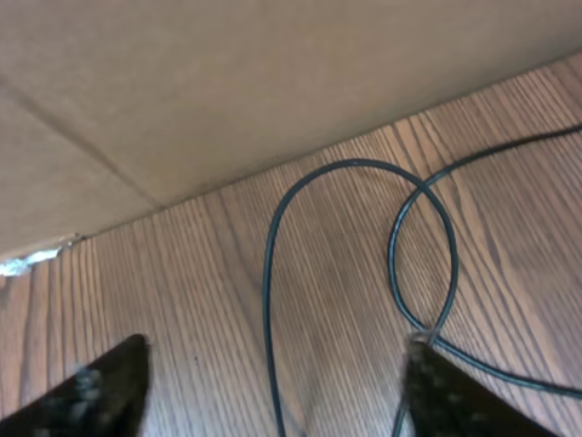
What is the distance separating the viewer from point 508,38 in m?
0.271

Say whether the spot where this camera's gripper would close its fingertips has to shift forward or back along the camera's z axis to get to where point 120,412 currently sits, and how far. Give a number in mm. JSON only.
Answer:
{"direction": "back", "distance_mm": 17}

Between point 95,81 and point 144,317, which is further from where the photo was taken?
point 144,317

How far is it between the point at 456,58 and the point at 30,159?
0.278 meters

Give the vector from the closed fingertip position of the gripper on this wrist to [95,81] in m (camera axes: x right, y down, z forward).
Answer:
(-0.090, -0.099, 0.090)

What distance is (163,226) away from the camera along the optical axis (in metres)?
0.312

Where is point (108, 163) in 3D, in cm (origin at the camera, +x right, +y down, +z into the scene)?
(-11.4, -3.4, 24.3)

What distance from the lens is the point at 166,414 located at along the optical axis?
0.887ft

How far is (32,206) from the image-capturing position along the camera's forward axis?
257mm

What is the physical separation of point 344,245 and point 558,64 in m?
0.214

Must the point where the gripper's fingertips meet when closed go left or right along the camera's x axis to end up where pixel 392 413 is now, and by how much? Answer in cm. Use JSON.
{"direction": "right", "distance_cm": 6.7}

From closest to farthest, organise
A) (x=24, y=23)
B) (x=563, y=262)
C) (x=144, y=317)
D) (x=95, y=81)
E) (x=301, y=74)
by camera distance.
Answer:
1. (x=24, y=23)
2. (x=95, y=81)
3. (x=301, y=74)
4. (x=563, y=262)
5. (x=144, y=317)

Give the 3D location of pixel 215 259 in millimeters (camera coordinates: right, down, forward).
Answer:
(-58, 31, 298)

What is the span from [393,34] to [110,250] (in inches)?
10.16

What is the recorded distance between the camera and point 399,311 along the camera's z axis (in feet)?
0.879

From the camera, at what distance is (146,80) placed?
19.6 centimetres

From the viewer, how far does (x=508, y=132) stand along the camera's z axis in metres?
0.292

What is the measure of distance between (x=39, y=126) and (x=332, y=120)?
0.185m

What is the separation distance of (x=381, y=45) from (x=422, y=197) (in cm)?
11.0

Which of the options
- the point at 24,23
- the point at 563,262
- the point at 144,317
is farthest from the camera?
the point at 144,317

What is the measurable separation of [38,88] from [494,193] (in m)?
0.283

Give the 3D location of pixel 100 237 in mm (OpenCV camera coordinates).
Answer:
(-156, 15, 317)

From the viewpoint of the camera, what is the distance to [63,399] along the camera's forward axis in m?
0.061

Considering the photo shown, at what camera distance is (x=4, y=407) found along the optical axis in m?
0.289

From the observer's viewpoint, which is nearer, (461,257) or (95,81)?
(95,81)

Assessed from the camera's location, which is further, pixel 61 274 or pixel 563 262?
pixel 61 274

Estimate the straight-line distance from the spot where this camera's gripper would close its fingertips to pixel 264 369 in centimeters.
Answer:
18.9
